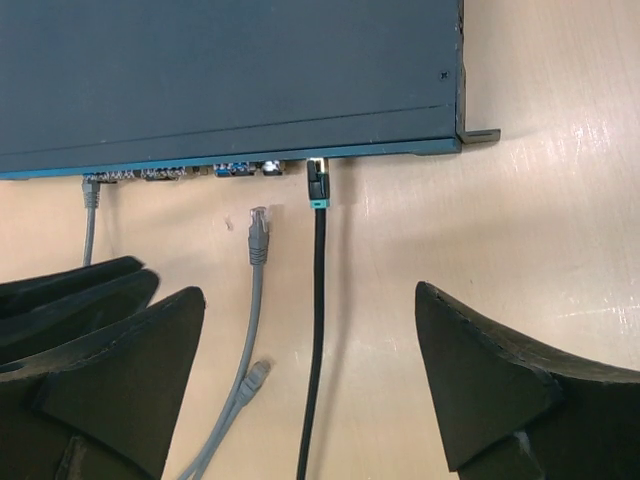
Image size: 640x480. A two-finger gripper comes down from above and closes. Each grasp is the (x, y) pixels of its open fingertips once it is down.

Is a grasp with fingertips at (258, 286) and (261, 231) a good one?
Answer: No

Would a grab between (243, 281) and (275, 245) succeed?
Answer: No

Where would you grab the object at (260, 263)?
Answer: [[242, 253], [278, 263]]

